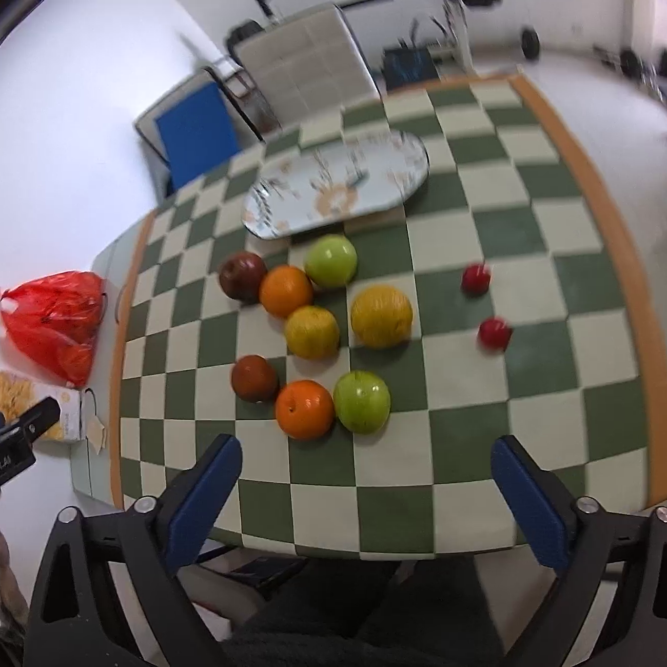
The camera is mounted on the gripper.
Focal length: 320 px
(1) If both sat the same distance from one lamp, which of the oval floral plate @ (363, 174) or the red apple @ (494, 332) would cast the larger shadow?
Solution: The oval floral plate.
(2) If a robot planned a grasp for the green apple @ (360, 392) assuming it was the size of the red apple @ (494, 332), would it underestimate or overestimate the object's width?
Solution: Underestimate.
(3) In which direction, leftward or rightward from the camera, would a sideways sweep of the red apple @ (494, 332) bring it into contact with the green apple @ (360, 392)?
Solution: Leftward.
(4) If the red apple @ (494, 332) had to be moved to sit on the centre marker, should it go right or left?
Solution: Left.
